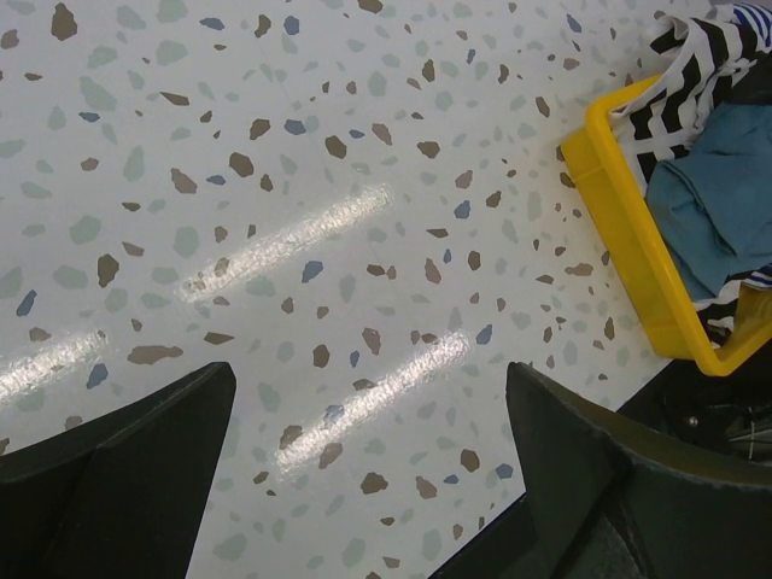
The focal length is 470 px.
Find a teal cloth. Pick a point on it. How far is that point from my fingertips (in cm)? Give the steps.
Where the fingertips would meet: pixel (367, 371), depth ≈ 14.8 cm
Teal cloth: pixel (708, 198), depth ≈ 40.8 cm
Ahead = object depth - fingertip depth = 40.8 - 14.8 = 26.0 cm
Right of the fingertips ≈ 28.4 cm
Down from the fingertips ≈ -10.8 cm
Distance = sqrt(ahead^2 + right^2 + down^2) = sqrt(26.0^2 + 28.4^2 + (-10.8)^2) = 40.0 cm
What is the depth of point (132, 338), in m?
0.292
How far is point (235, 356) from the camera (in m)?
0.312
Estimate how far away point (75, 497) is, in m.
0.073
